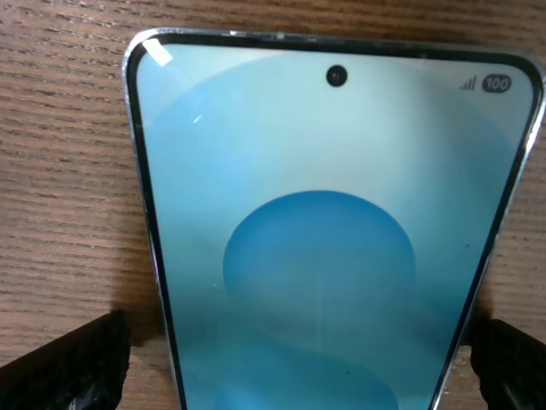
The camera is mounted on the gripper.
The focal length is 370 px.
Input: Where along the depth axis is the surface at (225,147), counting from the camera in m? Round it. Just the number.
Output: 0.07
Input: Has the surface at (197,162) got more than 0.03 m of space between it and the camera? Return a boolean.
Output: true
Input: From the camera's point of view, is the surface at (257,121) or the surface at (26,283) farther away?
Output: surface at (26,283)
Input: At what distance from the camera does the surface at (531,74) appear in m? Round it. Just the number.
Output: 0.06
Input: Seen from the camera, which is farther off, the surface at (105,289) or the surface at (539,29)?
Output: surface at (105,289)
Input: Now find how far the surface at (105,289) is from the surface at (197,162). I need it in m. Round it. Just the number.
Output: 0.05
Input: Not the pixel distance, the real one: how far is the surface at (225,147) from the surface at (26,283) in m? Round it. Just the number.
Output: 0.07
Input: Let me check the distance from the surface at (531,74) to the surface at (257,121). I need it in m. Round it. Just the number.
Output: 0.05
